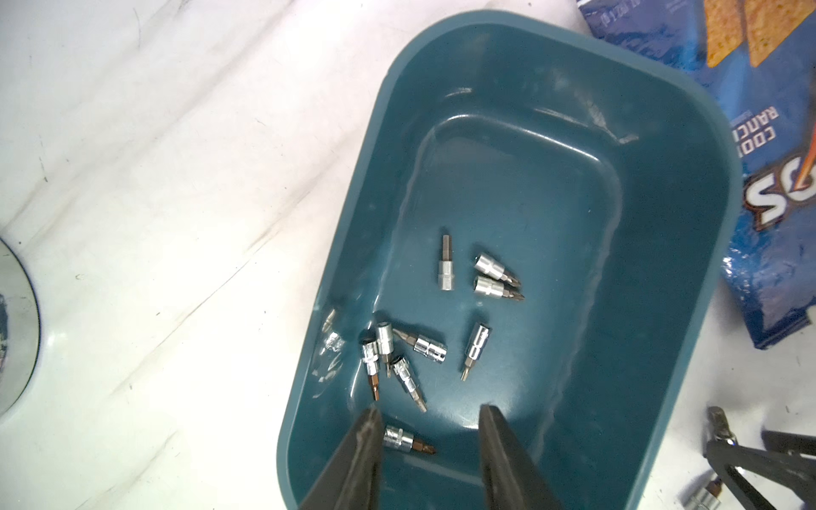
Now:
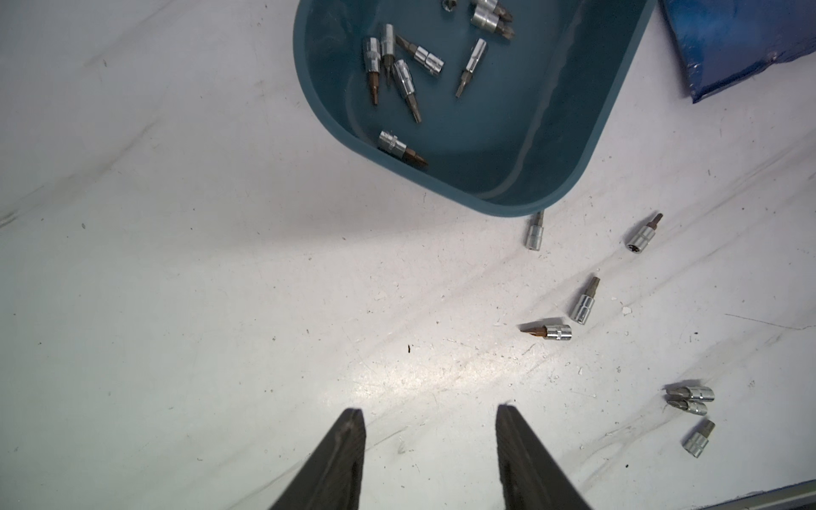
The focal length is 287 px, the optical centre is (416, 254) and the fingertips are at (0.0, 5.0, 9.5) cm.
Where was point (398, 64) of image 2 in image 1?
[398, 365]
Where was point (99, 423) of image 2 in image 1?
out of view
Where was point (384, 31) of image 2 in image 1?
[380, 333]
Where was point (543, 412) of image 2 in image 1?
out of view
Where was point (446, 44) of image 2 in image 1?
[448, 319]
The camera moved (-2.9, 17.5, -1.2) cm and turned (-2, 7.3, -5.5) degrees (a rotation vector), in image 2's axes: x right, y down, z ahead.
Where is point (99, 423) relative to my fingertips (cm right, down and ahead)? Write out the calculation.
Match in image 1: out of view, so can't triangulate
Estimated depth ≈ 19.8 cm
Right of the camera ≈ -22.0 cm
Down from the camera ≈ 11.0 cm
Offset = (right, down, depth) − fingertips = (-22.0, 11.0, 19.8) − (0.0, 5.0, 9.5) = (-22.0, 6.0, 10.3) cm
Would closing now pinch that exact spot? no
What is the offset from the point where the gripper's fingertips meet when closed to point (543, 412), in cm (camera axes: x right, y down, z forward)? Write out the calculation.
Match in image 1: out of view, so can't triangulate
Estimated depth ≈ 23.9 cm
Right of the camera ≈ 10.6 cm
Down from the camera ≈ 12.3 cm
Offset = (right, down, depth) − fingertips = (10.6, 12.3, 23.9) − (0.0, 5.0, 9.5) = (10.6, 7.3, 14.4) cm
Would closing now pinch that exact spot? no
